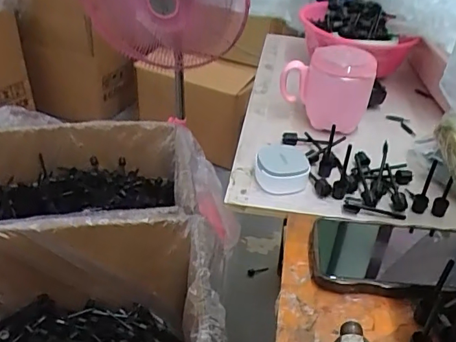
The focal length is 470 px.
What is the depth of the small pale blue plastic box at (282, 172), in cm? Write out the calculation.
Endpoints: (254, 167), (310, 167)
True size ≈ 6.0 cm
Size in the image = 310 - 254 = 56 px
Depth = focal length * true size / size in the image = 470 * 6.0 / 56 = 50.4 cm
